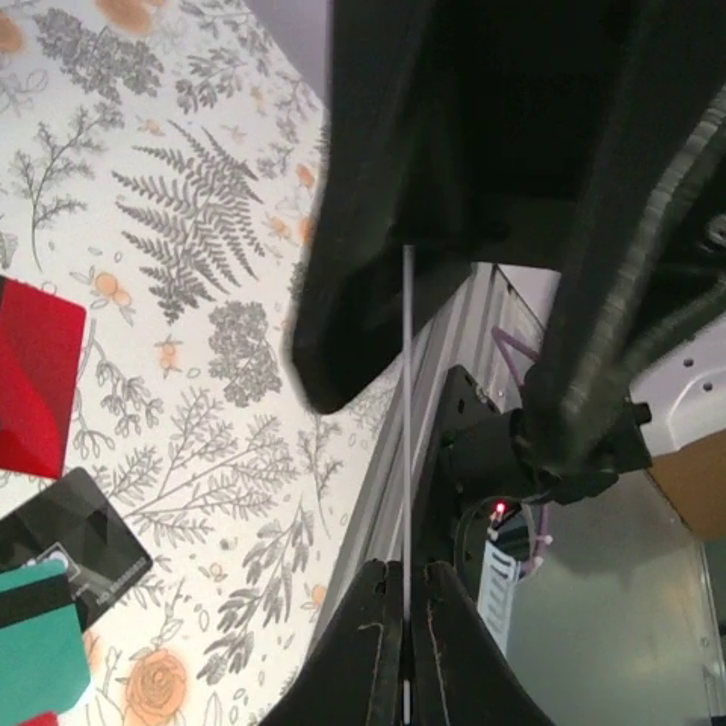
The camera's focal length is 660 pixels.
Suppose a camera move to centre the red card at (12, 351) is too small. Which side of centre will the red card at (12, 351) still be on, right or left?
Answer: Left
If the red card at (12, 351) slid sideways at a constant speed, which way, right or left, would get it out of the photo later?
Answer: Right
